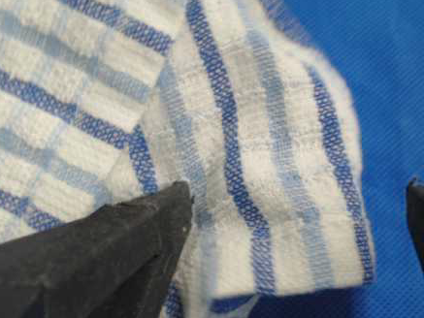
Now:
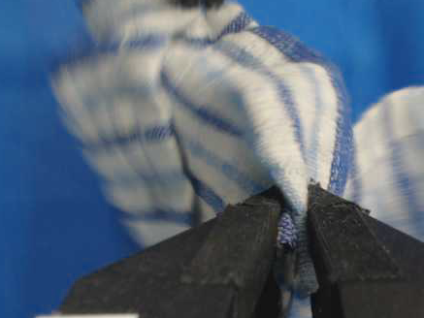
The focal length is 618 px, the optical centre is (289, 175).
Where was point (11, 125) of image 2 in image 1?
out of view
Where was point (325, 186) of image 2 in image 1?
moved
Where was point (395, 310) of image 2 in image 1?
on the gripper
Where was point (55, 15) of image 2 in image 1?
out of view
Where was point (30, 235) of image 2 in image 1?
out of view
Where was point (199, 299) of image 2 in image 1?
on the gripper
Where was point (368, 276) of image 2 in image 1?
on the gripper
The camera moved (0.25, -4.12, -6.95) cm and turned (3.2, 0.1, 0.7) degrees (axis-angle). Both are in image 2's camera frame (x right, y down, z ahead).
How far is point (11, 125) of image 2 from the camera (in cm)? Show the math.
Match in image 1: out of view, so can't triangulate
Estimated depth: about 29.1 cm
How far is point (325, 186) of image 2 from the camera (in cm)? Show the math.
Match in image 1: it moved, so can't triangulate
Estimated depth: about 15.2 cm
